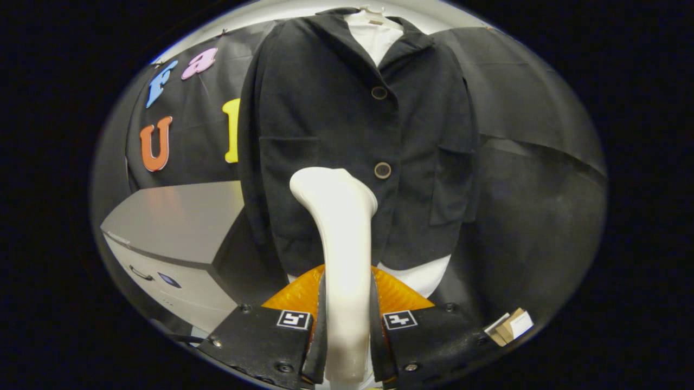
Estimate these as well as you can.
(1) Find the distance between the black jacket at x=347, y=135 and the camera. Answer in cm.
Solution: It's 20.0 cm away.
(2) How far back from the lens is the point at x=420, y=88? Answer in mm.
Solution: Its depth is about 200 mm.
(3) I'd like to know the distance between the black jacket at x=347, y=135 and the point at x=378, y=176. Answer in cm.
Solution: About 7.0 cm.
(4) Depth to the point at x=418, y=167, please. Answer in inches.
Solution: The point at x=418, y=167 sits about 9.3 in away.
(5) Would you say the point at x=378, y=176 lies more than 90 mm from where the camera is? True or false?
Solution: True
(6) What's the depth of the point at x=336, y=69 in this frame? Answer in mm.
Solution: The point at x=336, y=69 sits about 168 mm away.
